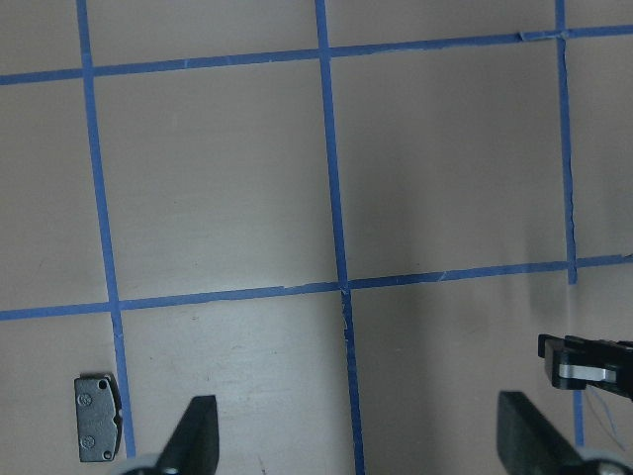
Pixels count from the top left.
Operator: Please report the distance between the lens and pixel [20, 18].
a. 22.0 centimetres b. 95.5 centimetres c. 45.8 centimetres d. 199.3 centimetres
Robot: c
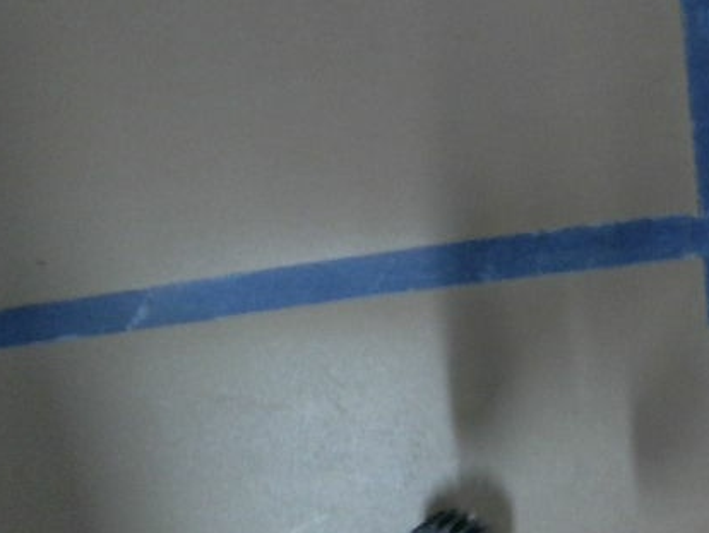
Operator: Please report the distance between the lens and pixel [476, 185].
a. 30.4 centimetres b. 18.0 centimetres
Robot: b
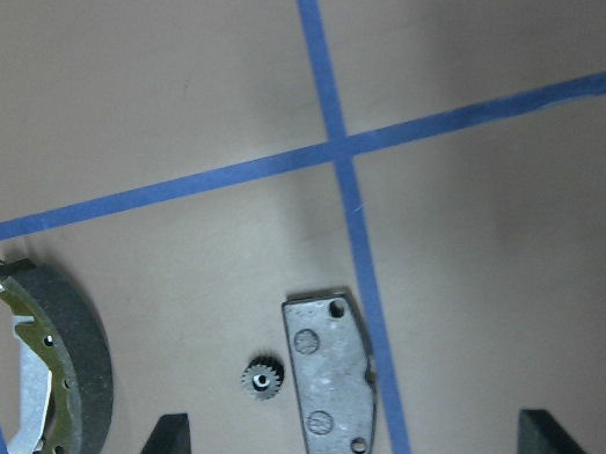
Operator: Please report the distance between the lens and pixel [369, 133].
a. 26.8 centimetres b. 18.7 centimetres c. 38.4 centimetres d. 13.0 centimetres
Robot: a
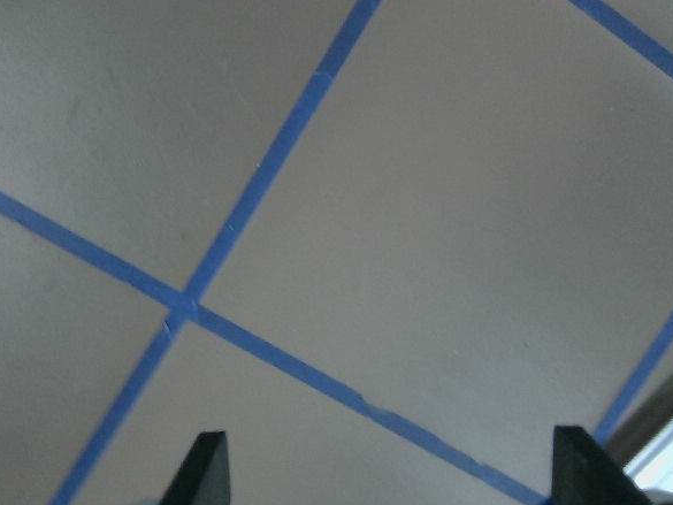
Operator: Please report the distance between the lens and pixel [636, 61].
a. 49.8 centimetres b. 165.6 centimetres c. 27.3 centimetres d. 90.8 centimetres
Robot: c
